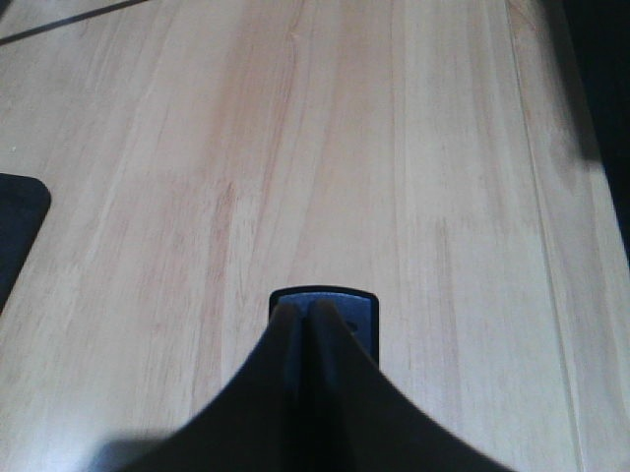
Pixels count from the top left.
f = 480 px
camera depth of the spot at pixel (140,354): 223 mm
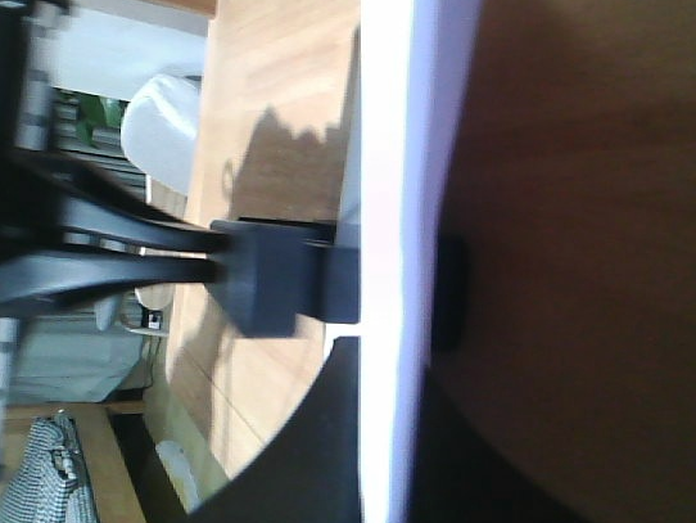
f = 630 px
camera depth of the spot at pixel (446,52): 75 mm
